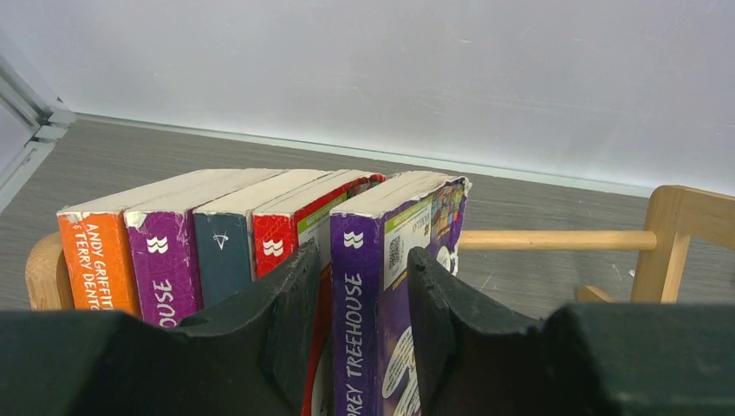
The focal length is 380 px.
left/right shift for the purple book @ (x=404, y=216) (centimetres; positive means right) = 1.7
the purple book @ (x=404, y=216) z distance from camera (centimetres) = 14.7
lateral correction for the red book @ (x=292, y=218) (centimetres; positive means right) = -2.4
